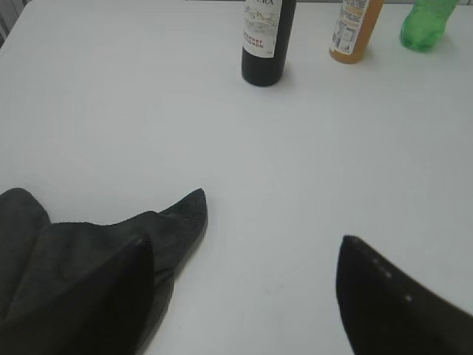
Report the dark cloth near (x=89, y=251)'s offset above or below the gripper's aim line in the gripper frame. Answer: Down: 95 millimetres
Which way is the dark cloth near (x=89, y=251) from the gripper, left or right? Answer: Left
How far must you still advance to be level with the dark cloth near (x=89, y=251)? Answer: About 151 millimetres
